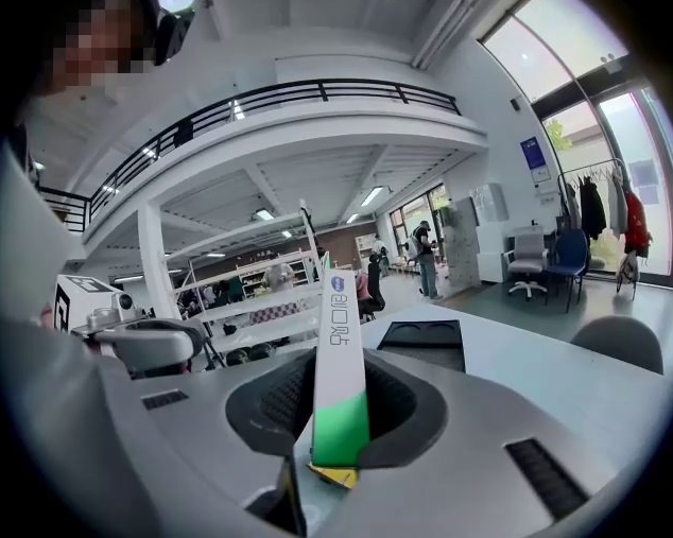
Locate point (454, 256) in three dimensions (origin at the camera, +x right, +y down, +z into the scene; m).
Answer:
(2.658, -0.289, 3.114)

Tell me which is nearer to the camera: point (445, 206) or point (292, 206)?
point (445, 206)

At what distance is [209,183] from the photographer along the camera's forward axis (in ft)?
6.274

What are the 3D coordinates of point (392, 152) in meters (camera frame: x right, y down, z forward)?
(0.986, -2.080, 2.395)

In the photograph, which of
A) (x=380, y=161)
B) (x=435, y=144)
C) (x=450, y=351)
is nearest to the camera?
(x=450, y=351)

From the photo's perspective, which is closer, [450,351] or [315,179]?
[450,351]

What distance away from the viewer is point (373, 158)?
2420 mm

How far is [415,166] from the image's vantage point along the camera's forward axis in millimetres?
3069

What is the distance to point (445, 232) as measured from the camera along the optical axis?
10.481ft

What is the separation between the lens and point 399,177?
11.959 ft

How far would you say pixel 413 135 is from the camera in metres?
1.632

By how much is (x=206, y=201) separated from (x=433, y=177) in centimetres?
505.9

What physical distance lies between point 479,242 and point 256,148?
147.59 inches

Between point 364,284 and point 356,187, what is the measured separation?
7.852 ft

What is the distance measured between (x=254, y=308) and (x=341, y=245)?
13.170ft

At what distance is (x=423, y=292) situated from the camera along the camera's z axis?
337.7 cm

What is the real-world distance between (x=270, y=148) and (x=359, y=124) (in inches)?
42.24

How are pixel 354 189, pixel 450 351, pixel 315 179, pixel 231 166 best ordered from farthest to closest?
pixel 354 189 → pixel 315 179 → pixel 231 166 → pixel 450 351

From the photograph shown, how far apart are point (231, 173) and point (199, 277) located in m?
5.471

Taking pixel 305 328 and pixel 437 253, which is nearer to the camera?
pixel 305 328

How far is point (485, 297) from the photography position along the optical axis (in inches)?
77.58

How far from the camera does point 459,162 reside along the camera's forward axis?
2555 millimetres

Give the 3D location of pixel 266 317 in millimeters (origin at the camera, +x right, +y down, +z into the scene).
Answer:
(-1154, 810, 2479)
